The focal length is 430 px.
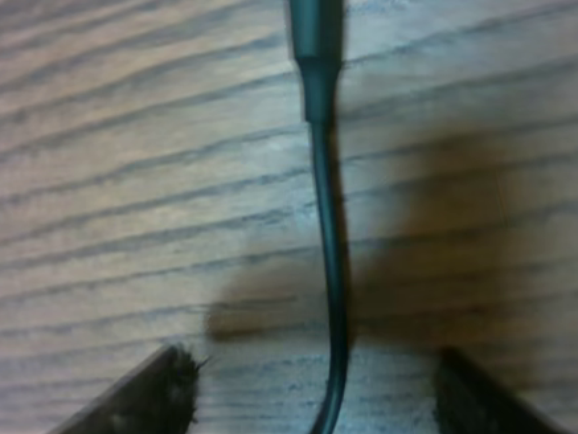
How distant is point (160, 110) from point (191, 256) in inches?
1.43

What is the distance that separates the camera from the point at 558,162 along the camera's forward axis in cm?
8.7

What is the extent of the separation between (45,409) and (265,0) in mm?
126

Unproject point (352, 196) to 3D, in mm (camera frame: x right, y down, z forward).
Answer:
(15, -5, 98)

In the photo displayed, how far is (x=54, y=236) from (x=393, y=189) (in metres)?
0.09

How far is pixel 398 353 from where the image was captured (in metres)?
0.10

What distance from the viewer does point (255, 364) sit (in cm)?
11.1

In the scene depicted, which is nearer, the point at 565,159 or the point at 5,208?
the point at 565,159

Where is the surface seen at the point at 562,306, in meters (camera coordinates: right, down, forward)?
(0.061, 0.020, 0.091)

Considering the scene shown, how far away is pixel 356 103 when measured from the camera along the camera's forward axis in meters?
0.10

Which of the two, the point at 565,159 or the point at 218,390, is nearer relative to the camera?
the point at 565,159

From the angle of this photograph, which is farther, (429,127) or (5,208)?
(5,208)

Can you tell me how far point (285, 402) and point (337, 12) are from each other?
0.09 metres

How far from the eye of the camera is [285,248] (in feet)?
0.34

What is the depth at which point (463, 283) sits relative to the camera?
9.6 centimetres

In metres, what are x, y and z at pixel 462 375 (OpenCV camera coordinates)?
(0.031, 0.029, 0.076)

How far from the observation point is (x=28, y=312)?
0.12 metres

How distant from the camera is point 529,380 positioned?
0.10 m

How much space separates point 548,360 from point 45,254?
12.9 centimetres

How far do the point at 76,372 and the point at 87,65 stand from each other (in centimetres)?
8.2

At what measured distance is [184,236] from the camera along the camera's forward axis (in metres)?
0.11
